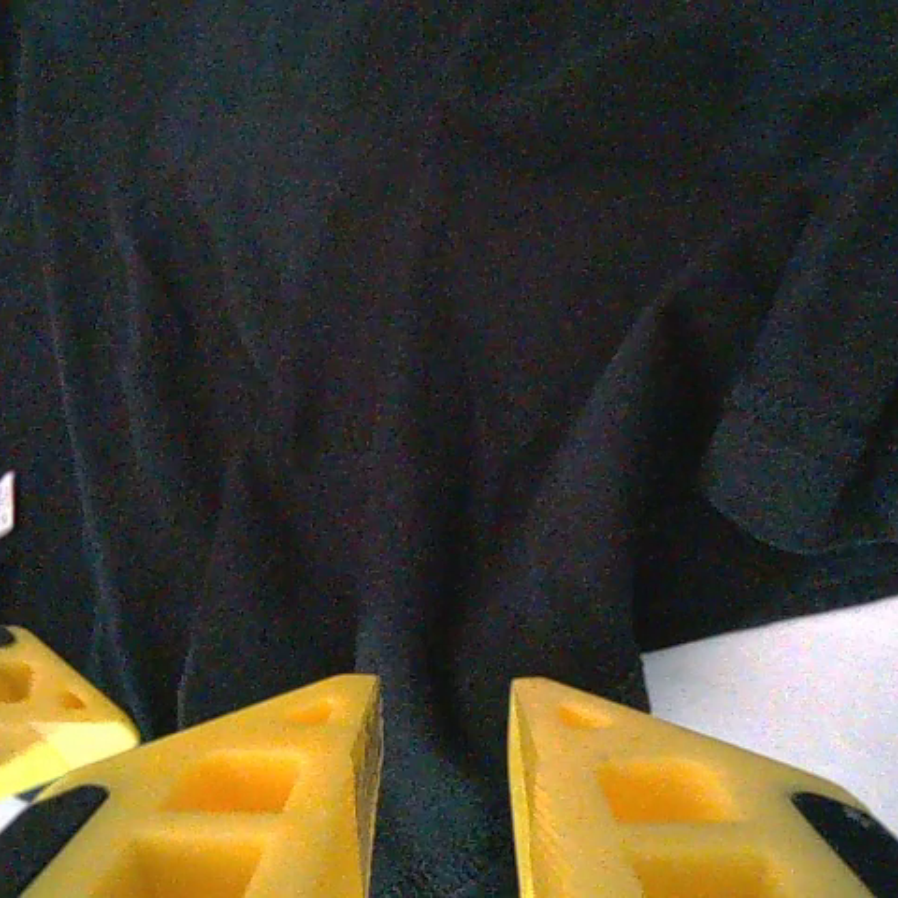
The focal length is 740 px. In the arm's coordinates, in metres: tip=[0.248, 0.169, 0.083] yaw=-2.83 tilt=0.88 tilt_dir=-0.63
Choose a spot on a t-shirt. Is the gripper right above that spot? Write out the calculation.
T-shirt: at (405, 281)
Going straight down, the gripper lands at: (622, 676)
Error right in the image ≈ -0.061 m
Error up in the image ≈ 0.098 m
Image right, in the arm's axes = (cos(yaw), sin(yaw)) = (cos(-2.83), sin(-2.83)) = (-0.952, -0.307)
Image up, in the arm's axes = (-sin(yaw), cos(yaw)) = (0.307, -0.952)
Move = error right · image right + error up · image up = -0.061 · (-0.952, -0.307) + 0.098 · (0.307, -0.952) = (0.088, -0.075) m
New position = tip + move = (0.248, 0.169) + (0.088, -0.075) = (0.336, 0.094) m
Length of the move = √(0.088² + (-0.075)²) = 0.116 m
Lined up (within 0.02 m)? 0.116 ≥ 0.02, so no
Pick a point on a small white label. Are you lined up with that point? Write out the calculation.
Small white label: at (0, 507)
Going straight down, the gripper lands at: (622, 676)
Error right in the image ≈ -0.290 m
Error up in the image ≈ 0.051 m
Image right, in the arm's axes = (cos(yaw), sin(yaw)) = (cos(-2.83), sin(-2.83)) = (-0.952, -0.307)
Image up, in the arm's axes = (-sin(yaw), cos(yaw)) = (0.307, -0.952)
Move = error right · image right + error up · image up = -0.290 · (-0.952, -0.307) + 0.051 · (0.307, -0.952) = (0.292, 0.040) m
New position = tip + move = (0.248, 0.169) + (0.292, 0.040) = (0.540, 0.209) m
Length of the move = √(0.292² + 0.040²) = 0.295 m
Lined up (within 0.02 m)? 0.295 ≥ 0.02, so no
